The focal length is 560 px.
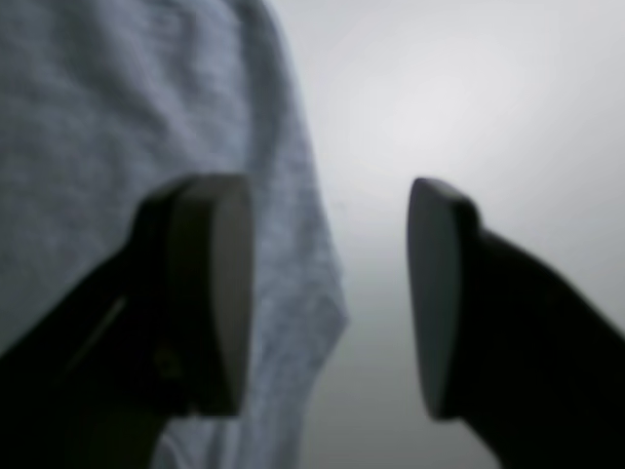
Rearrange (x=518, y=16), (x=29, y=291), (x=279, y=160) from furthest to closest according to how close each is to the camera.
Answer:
(x=518, y=16)
(x=279, y=160)
(x=29, y=291)

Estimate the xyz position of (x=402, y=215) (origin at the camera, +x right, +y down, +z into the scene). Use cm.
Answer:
(5.2, -1.1, 32.2)

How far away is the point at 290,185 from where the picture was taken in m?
0.290

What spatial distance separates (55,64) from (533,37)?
35.4 centimetres

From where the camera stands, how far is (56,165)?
235 mm

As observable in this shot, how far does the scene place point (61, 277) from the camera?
223 mm

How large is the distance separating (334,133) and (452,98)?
0.105 meters

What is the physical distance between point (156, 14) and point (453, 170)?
0.628 ft

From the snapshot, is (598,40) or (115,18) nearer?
(115,18)

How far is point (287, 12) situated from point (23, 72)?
0.146 metres

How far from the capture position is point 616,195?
43.6 cm

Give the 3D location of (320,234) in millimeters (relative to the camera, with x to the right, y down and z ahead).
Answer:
(4, 0, 290)

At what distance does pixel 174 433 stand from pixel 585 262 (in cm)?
30.6

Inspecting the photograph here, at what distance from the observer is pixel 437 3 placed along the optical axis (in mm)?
395

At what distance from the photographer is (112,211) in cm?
24.1

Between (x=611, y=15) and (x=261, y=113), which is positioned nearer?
(x=261, y=113)

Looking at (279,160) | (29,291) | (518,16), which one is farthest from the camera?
(518,16)

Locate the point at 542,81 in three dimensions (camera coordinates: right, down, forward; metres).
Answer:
(0.177, -0.117, 0.431)

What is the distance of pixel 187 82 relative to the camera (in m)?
0.277

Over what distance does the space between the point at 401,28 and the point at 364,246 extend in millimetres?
157

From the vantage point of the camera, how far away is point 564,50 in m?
0.462

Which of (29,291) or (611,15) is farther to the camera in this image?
(611,15)

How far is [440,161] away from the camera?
0.351 metres
